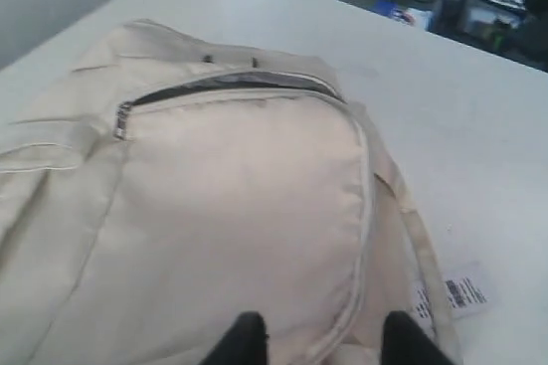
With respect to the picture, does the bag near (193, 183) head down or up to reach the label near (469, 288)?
Down.
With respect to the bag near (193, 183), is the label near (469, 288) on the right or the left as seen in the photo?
Right.
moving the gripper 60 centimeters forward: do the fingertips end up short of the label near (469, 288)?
No.
